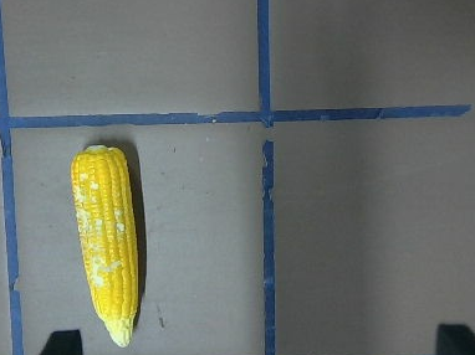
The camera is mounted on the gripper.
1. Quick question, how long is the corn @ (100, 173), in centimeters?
It's 18.5cm long.
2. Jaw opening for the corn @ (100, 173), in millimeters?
That'd be about 46mm.
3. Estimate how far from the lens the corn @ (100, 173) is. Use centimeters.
I'd say 48.8cm.
